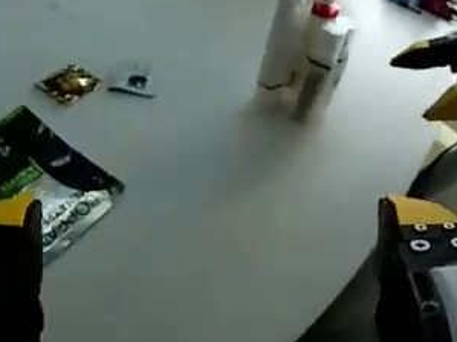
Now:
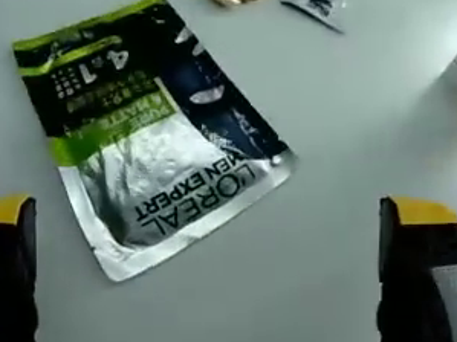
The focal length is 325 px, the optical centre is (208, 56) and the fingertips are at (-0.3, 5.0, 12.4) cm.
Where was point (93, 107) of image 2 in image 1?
out of view
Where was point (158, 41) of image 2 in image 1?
[26, 135]
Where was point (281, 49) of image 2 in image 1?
[109, 121]
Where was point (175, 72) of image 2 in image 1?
[41, 151]
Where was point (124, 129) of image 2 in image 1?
[14, 189]
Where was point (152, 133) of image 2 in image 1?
[32, 188]
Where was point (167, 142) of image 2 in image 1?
[42, 191]
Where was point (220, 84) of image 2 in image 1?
[68, 152]
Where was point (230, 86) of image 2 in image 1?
[74, 152]
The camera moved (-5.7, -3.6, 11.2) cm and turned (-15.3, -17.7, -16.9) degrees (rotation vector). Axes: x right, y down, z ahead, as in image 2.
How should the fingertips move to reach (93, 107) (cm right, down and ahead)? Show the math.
In image 1: out of view, so can't triangulate
Depth ≈ 17.5 cm
Right of the camera ≈ -6.5 cm
Down from the camera ≈ 2.9 cm
From the fingertips = (right, down, depth) − fingertips = (-6.5, 2.9, 17.5) − (-0.3, 5.0, 12.4) = (-6.2, -2.1, 5.1) cm
Would closing now pinch that exact spot? no
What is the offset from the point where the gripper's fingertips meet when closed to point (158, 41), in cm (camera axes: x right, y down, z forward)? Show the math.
In image 1: (26, 135)
Lens distortion: too large to triangulate
Depth ≈ 21.6 cm
Right of the camera = (x − centre x) × depth / focal length = (158 − 208) × 21.6 / 325 = -3.3 cm
Down from the camera = (y − centre y) × depth / focal length = (41 − 56) × 21.6 / 325 = -1.0 cm
From the fingertips = (right, down, depth) − fingertips = (-3.3, -1.0, 21.6) − (-0.3, 5.0, 12.4) = (-3.0, -6.0, 9.2) cm
Would closing now pinch that exact spot? no
